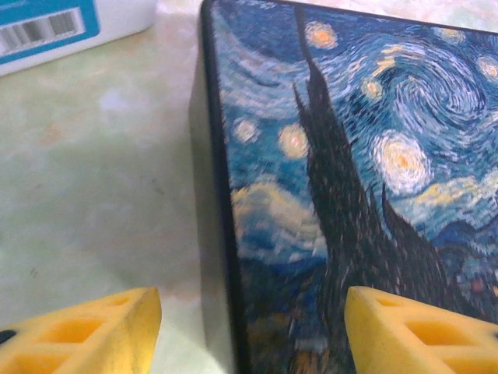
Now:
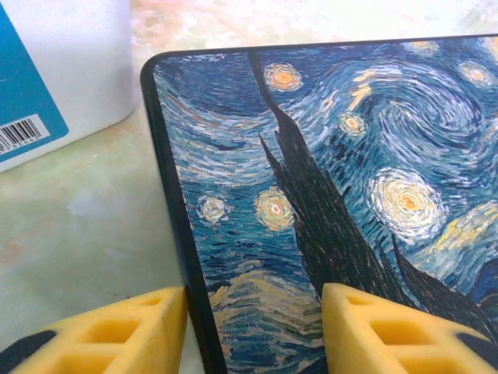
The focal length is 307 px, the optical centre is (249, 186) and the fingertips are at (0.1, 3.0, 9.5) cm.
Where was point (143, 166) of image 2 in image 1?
[163, 74]
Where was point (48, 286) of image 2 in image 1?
[86, 164]
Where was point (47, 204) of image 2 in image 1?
[80, 97]
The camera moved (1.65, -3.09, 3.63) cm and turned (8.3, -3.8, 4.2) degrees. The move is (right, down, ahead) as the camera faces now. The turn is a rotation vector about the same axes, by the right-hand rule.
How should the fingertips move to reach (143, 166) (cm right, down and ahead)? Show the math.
Same point in image 1: (163, 74)
Lens distortion: small
Corrected for the turn = (163, 74) rotated by (-8.3, 3.8, -4.2) degrees = (182, 129)
Parallax in x = 182 − 143 = 39 px
Pixels from centre = 182 − 249 = -67 px
Depth = (focal length × move right − pixels from centre × move ahead) ÷ parallax = (307 × 1.65 − (-67) × 3.63) ÷ 39 = (506.55 − (-243.21)) ÷ 39 = 749.76 ÷ 39 = 19.2 cm
Right of the camera = (x − centre x) × depth ÷ focal length = (143 − 249) × 19.2 ÷ 307 = -6.6 cm
Down from the camera = (y − centre y) × depth ÷ focal length = (166 − 186) × 19.2 ÷ 307 = -1.3 cm
Offset = (right, down, depth) − fingertips = (-6.6, -1.3, 19.2) − (0.1, 3.0, 9.5) = (-6.7, -4.3, 9.7) cm
Between the fingers? no
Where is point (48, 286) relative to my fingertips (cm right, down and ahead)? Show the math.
Same point in image 1: (86, 164)
Lens distortion: small
Corrected for the turn = (86, 164) rotated by (-8.3, 3.8, -4.2) degrees = (111, 219)
Parallax in y = 219 − 286 = -67 px
Pixels from centre = 219 − 186 = 33 px
Depth = (focal length × move down − pixels from centre × move ahead) ÷ parallax = (307 × (-3.09) − 33 × 3.63) ÷ (-67) = (-948.63 − 119.79) ÷ (-67) = -1068.42 ÷ (-67) = 15.9 cm
Right of the camera ≈ -10.5 cm
Down from the camera ≈ 5.3 cm
Offset = (right, down, depth) − fingertips = (-10.5, 5.3, 15.9) − (0.1, 3.0, 9.5) = (-10.6, 2.3, 6.4) cm
Between the fingers? no
